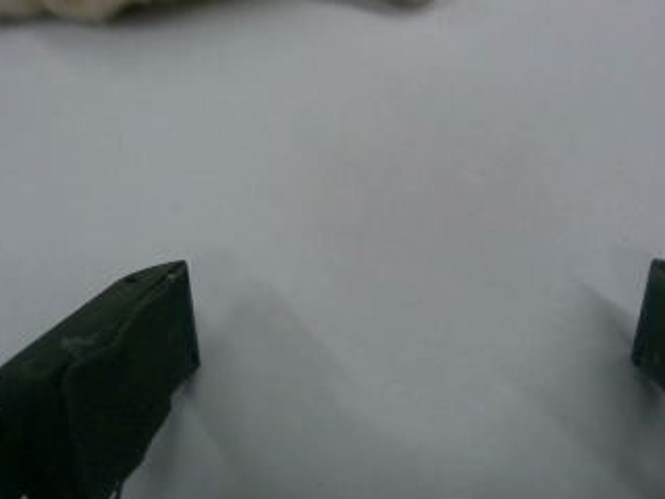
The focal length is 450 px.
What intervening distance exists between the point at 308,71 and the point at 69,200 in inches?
3.01

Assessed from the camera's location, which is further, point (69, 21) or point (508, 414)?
point (69, 21)

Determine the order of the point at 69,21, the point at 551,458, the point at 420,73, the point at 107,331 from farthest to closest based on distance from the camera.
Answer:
the point at 69,21 > the point at 420,73 > the point at 551,458 > the point at 107,331

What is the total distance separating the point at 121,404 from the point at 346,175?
7.7 cm

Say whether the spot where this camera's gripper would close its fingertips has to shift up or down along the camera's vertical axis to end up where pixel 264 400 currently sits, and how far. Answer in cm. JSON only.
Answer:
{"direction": "down", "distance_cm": 2.6}

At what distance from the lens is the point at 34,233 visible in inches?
4.88

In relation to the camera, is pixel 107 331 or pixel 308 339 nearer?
pixel 107 331

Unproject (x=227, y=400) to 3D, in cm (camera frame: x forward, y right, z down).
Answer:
(10.0, -2.2, 3.3)

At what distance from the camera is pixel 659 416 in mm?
87

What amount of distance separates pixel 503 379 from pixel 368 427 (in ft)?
0.10

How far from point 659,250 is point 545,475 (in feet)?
0.20

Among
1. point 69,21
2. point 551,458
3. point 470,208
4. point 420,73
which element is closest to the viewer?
point 551,458

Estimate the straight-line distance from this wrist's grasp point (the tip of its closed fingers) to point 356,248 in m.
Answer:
0.01

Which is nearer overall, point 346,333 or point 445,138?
point 346,333

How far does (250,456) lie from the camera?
0.09 metres

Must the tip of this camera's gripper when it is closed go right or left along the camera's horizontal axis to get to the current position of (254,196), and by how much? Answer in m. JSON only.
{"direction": "left", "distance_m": 0.040}

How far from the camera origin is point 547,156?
117mm

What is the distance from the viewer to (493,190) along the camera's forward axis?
0.375 ft

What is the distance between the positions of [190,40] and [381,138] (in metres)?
0.07

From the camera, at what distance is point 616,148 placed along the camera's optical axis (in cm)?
11.6

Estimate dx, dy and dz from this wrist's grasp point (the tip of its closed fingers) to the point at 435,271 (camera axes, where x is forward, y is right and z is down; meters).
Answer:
(-0.004, 0.005, -0.001)

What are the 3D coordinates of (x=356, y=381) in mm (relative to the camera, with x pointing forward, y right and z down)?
(98, 5, 29)

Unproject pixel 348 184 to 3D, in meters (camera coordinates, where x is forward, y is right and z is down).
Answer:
(0.120, 0.004, -0.017)

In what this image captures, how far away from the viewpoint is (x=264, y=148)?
12.9 centimetres

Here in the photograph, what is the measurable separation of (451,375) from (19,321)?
0.10 metres

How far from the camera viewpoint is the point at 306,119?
13.1 centimetres

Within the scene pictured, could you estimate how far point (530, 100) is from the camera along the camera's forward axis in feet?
0.41
